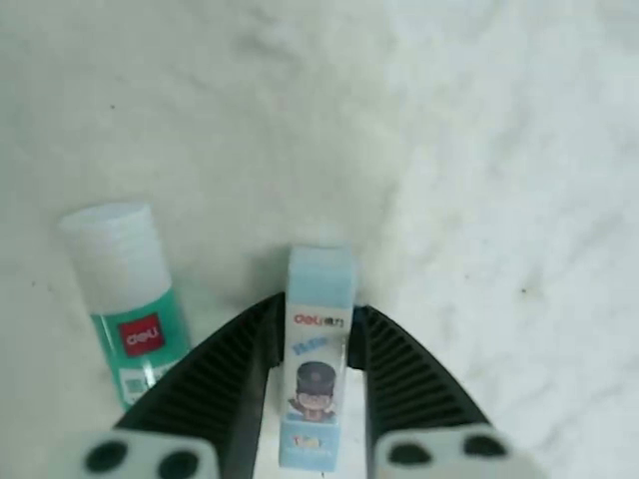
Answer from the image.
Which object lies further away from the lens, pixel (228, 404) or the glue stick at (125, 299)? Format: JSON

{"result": "glue stick at (125, 299)"}

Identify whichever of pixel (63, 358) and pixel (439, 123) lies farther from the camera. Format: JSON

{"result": "pixel (63, 358)"}

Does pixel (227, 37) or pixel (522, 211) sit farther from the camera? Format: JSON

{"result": "pixel (522, 211)"}

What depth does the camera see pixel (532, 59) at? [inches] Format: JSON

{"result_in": 4.8}

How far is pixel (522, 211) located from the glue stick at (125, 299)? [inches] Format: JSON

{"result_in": 4.7}

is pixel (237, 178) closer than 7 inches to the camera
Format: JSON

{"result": true}

